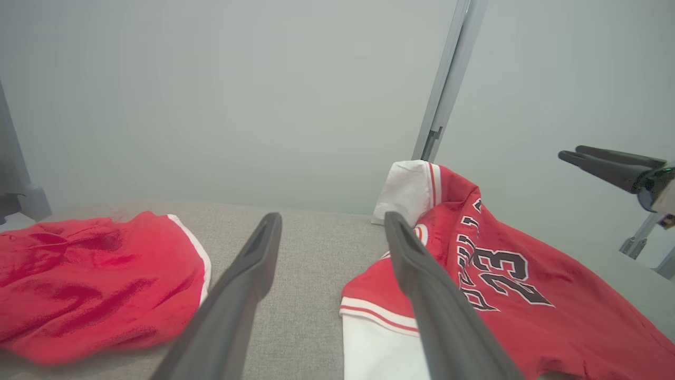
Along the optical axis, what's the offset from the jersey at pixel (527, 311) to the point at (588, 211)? 59.2cm
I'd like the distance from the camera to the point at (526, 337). 23.0cm
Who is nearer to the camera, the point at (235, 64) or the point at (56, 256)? The point at (56, 256)
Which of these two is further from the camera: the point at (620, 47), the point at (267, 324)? The point at (620, 47)
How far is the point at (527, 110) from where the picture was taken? 68.7cm
